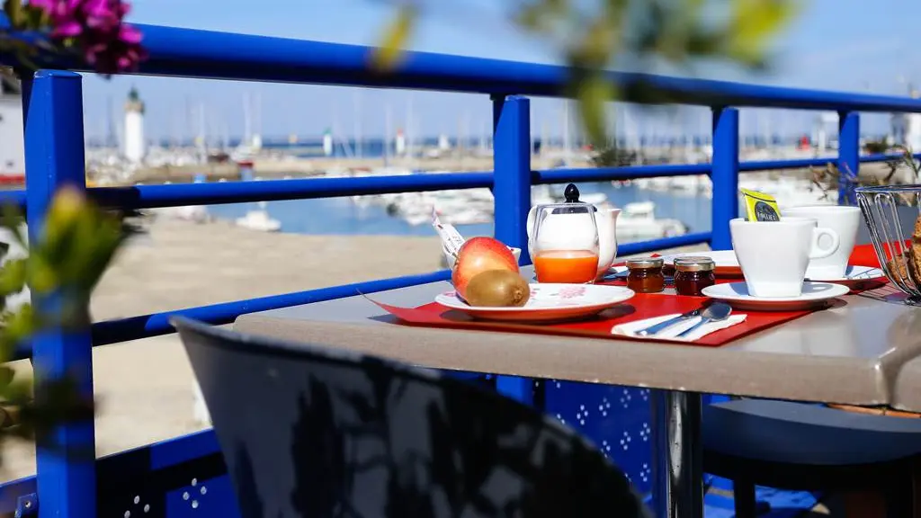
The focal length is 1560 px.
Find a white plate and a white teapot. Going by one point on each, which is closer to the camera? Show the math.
White plate: pixel (547, 303), depth ≈ 162.7 cm
White teapot: pixel (567, 230), depth ≈ 185.1 cm
Compare the depths: 162.7 < 185.1
Closer to the camera: white plate
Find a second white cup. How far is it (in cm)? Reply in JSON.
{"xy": [779, 253], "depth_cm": 161.1}
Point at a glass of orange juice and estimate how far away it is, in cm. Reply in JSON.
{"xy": [566, 244], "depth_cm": 185.9}
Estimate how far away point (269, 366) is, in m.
1.188
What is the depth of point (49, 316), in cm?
89.4
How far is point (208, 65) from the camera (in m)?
1.781
